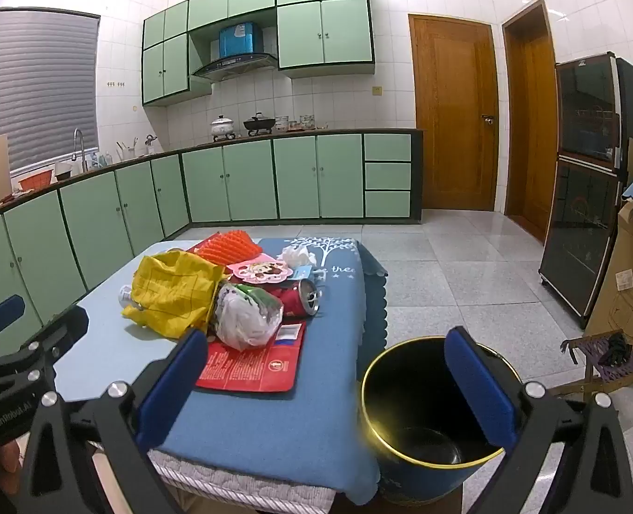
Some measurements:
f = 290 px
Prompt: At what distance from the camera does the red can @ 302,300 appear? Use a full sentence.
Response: The range from the camera to the red can @ 302,300 is 382 mm.

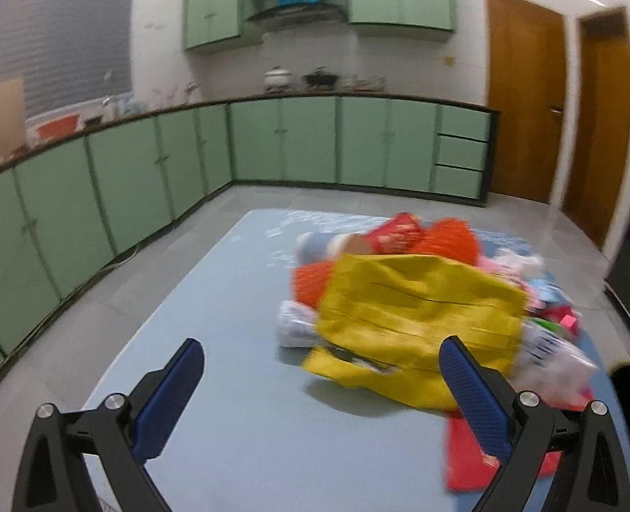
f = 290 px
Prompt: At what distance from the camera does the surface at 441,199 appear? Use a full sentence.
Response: The range from the camera to the surface at 441,199 is 2033 mm.

